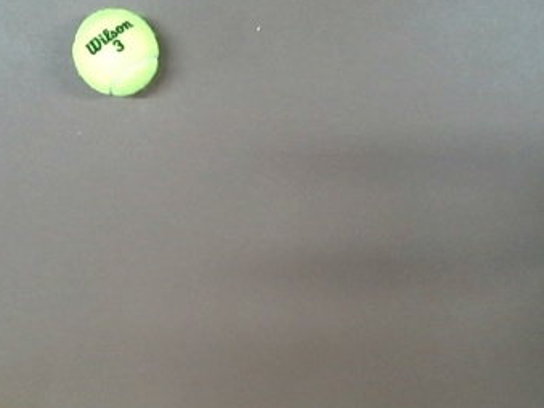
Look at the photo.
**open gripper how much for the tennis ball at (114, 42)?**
6.7 cm or so.

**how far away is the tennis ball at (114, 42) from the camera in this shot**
The depth is 48.2 cm.

